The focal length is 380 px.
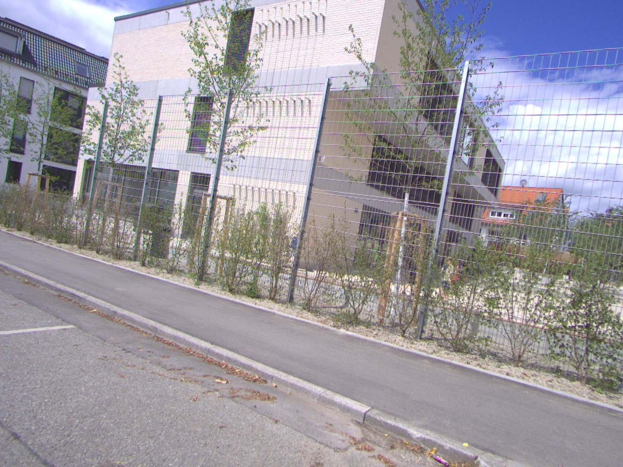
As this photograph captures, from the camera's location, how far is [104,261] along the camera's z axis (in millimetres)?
9858

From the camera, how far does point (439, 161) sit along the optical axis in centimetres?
662

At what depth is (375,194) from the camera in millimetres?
19684

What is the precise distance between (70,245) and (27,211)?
295 centimetres

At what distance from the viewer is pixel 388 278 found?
694 centimetres

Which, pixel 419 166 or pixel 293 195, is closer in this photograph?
pixel 419 166

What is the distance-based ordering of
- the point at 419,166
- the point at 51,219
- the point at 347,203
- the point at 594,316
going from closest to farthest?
the point at 594,316 → the point at 419,166 → the point at 51,219 → the point at 347,203

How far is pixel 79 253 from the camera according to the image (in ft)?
35.0

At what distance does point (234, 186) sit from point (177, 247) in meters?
8.64

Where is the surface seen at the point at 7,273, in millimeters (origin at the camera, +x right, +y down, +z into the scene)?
(-5861, 759, 7826)

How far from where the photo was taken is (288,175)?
51.2ft

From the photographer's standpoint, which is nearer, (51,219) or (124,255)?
(124,255)

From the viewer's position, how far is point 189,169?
62.8ft

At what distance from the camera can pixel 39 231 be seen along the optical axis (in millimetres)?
12793

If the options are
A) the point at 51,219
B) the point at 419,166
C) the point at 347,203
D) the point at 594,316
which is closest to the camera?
the point at 594,316

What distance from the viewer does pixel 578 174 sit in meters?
4.65

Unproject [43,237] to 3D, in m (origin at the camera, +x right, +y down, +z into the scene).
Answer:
(-8.41, 0.15, 12.65)

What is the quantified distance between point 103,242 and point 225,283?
4593mm

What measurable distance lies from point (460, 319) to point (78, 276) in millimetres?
7210

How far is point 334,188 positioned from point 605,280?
1263 centimetres

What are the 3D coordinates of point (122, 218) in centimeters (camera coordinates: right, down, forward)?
(-463, -35, 977)

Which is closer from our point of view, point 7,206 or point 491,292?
point 491,292

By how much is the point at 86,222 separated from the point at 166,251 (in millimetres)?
2977
